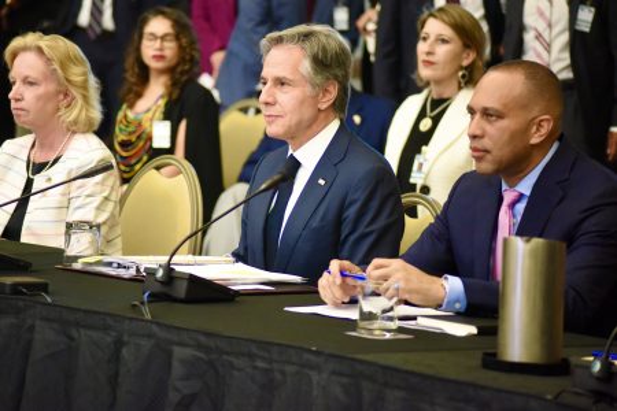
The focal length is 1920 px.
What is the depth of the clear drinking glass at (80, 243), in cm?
576.3
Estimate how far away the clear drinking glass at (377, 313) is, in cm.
377.0
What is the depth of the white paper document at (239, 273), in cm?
503.2
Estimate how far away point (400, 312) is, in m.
4.291
